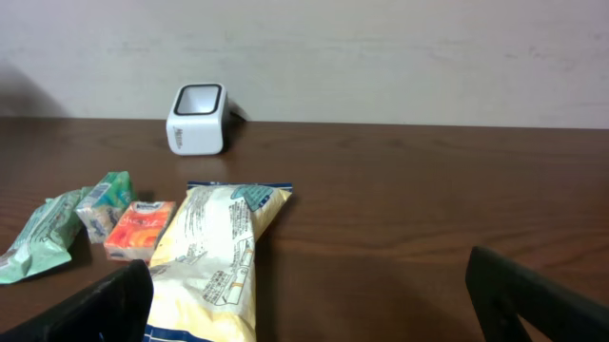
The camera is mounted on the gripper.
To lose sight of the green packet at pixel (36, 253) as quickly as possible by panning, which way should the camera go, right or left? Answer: right
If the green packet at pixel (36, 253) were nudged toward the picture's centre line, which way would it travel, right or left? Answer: right
